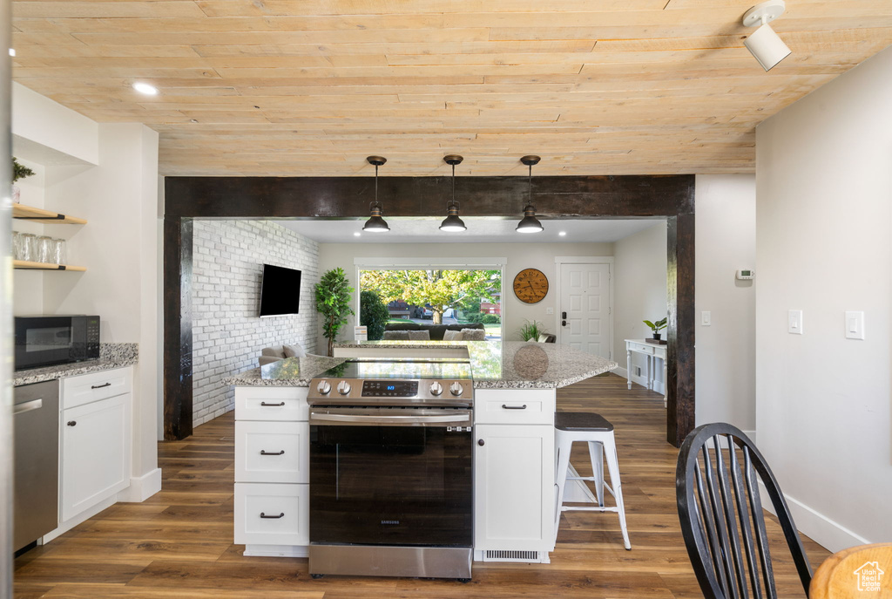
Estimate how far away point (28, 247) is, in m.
2.50
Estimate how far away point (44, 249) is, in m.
2.61
